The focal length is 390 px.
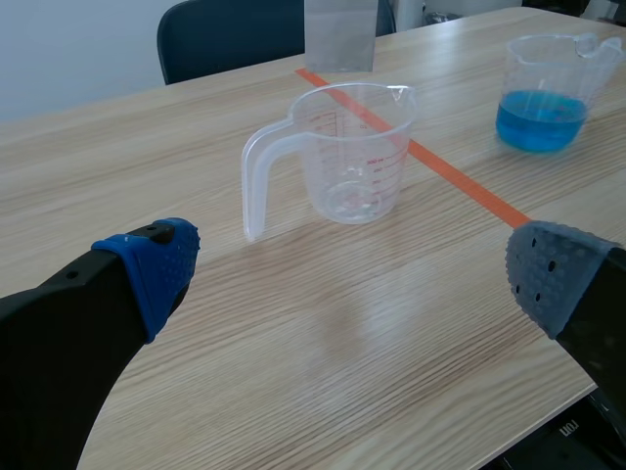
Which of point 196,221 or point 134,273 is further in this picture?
point 196,221

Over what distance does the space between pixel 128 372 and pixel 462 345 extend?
20.7 centimetres

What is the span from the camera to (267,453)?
0.198m

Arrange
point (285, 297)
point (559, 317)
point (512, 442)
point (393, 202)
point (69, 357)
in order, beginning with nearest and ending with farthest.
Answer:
point (69, 357) < point (559, 317) < point (512, 442) < point (285, 297) < point (393, 202)

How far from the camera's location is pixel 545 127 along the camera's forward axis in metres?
0.361

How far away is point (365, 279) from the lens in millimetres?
279

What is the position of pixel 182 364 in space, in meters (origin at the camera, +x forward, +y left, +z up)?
(0.238, 0.083, -0.076)

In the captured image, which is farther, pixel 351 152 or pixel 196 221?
pixel 196 221

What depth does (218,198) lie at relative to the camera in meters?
0.362

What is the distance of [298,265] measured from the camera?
0.962 feet

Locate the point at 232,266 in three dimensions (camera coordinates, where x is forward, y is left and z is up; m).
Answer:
(0.297, 0.065, -0.019)

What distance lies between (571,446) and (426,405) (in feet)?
1.011

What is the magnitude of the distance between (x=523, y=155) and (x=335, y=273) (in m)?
0.244

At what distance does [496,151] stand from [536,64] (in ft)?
0.292

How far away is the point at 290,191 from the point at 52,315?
30.6 centimetres

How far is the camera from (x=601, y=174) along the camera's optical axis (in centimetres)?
35.2

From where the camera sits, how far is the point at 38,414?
61mm

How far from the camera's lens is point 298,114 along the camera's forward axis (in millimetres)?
287

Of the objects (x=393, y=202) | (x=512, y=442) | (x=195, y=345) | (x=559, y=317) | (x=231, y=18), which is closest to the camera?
(x=559, y=317)

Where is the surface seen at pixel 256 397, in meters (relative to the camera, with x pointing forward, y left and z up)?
(0.221, 0.034, -0.089)

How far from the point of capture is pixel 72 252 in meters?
0.319

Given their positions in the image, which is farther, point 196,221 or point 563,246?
point 196,221

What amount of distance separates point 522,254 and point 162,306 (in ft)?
0.305
